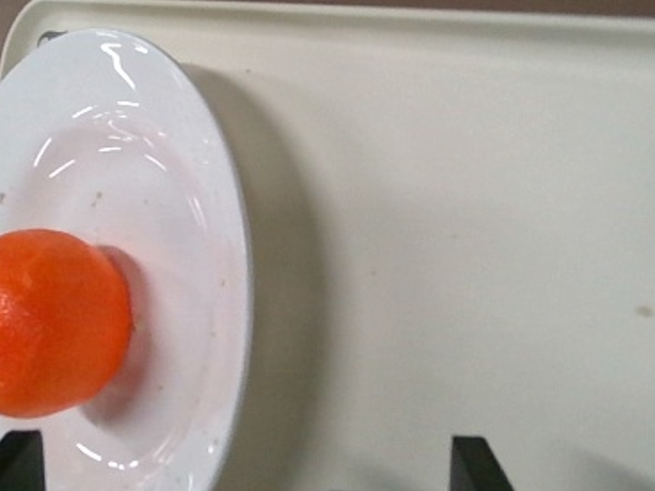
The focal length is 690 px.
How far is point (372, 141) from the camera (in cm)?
22.7
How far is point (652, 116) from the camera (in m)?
0.173
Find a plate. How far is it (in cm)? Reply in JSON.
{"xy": [98, 144], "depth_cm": 30.6}
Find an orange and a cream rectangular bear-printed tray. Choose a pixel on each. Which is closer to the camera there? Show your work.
Orange: pixel (38, 317), depth ≈ 25.1 cm
Cream rectangular bear-printed tray: pixel (556, 237), depth ≈ 18.6 cm
Comparison: 18.6 < 25.1
Answer: cream rectangular bear-printed tray
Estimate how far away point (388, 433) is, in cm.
21.2
